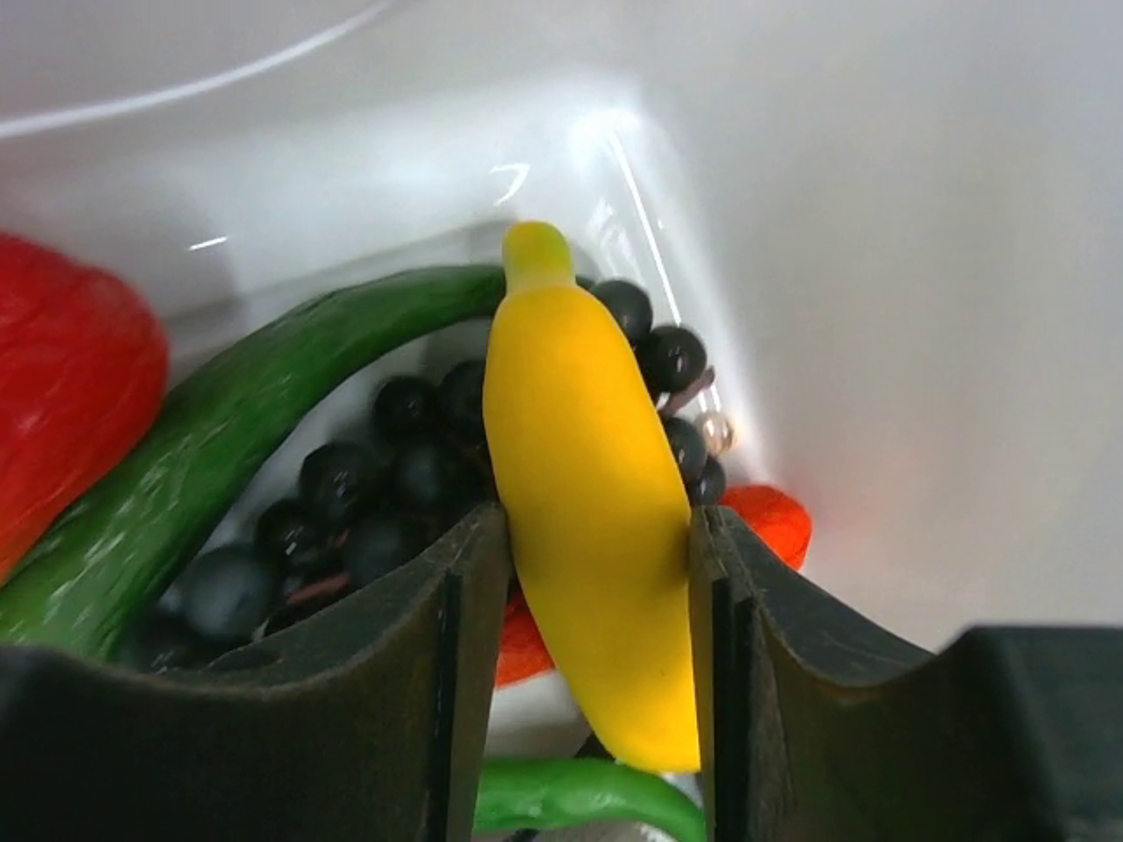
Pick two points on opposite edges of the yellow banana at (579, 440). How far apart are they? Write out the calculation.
Physical size ≈ 12.1 cm
Opposite edges: (527, 221), (659, 772)
Size in pixels = √((659 - 527)² + (772 - 221)²) = 567 px
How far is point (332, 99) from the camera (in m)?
0.161
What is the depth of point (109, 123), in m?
0.137
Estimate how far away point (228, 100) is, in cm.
14.5
